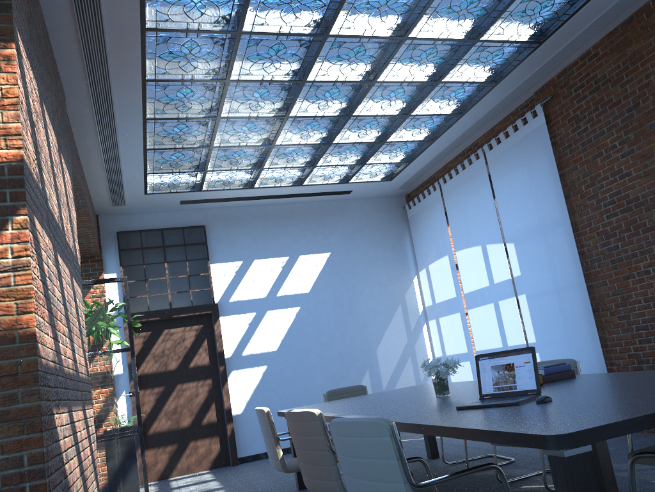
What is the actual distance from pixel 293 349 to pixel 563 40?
5723 mm

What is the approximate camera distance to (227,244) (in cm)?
913

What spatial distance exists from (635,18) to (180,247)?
21.6 ft

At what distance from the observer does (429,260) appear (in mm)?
9534

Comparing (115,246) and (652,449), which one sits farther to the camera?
(115,246)

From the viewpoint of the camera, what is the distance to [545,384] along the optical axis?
3932 millimetres

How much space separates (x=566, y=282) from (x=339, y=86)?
3.40 m

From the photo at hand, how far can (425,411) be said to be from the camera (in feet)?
11.2

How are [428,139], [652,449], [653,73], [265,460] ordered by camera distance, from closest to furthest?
[652,449] → [653,73] → [428,139] → [265,460]

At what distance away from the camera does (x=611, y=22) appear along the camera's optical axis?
219 inches

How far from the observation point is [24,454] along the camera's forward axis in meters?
2.43

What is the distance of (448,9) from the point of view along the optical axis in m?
4.92

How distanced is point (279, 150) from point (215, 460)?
4624mm

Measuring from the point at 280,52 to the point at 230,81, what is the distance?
2.04ft

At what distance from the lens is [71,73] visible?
492 centimetres

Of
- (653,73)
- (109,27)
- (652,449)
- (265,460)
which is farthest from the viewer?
(265,460)

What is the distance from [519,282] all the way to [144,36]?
5246 millimetres

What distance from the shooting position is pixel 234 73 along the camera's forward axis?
5375mm

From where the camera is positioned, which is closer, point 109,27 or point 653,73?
point 109,27

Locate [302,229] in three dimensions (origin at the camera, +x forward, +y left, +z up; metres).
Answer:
(9.57, 0.43, 0.67)

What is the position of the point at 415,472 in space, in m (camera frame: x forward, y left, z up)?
(5.74, -0.89, -2.06)

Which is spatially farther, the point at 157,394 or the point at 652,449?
the point at 157,394

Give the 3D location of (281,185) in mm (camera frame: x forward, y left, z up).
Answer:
(8698, 712, 1275)
